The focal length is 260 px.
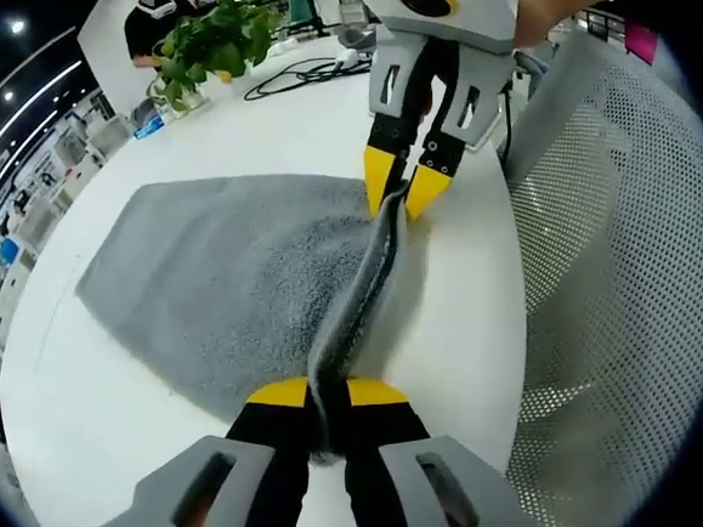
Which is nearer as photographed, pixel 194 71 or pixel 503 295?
pixel 503 295

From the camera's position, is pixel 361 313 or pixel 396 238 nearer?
pixel 361 313

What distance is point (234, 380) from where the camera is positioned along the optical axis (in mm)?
118

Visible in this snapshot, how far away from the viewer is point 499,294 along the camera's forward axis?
0.139 m

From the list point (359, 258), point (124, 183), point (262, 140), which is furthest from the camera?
point (124, 183)

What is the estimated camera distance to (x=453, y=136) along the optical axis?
123 mm

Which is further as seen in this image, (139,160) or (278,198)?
(139,160)

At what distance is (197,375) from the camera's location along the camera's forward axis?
0.395ft

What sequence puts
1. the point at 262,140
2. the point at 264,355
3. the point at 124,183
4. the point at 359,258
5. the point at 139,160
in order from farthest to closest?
the point at 139,160 → the point at 124,183 → the point at 262,140 → the point at 359,258 → the point at 264,355

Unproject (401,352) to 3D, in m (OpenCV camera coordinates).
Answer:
(0.027, 0.047, 0.130)

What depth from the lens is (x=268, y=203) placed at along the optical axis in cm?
19.2

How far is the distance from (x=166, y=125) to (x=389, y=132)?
0.781 meters

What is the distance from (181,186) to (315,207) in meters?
0.172

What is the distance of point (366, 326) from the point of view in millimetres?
133

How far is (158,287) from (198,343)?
70 millimetres

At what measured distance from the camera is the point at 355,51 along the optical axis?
1.414ft

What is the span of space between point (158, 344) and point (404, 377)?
15.8 cm

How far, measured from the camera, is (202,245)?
175 mm

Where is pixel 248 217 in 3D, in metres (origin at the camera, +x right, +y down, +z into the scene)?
(-0.079, -0.035, 0.186)

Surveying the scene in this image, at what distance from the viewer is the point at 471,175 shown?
20.2 cm

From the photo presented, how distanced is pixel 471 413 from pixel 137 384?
22.8cm

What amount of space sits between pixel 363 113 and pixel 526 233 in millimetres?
247

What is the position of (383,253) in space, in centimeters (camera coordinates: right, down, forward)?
(1.8, -0.6, 15.0)
